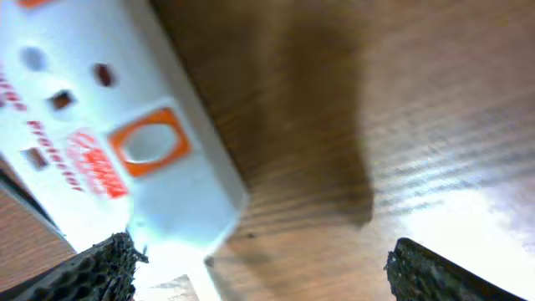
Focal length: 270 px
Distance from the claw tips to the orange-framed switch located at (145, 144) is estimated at 5.3 cm.
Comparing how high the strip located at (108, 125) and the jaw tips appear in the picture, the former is higher.
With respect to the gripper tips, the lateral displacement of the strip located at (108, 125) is 4.7 cm left.
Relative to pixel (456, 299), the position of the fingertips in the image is higher.
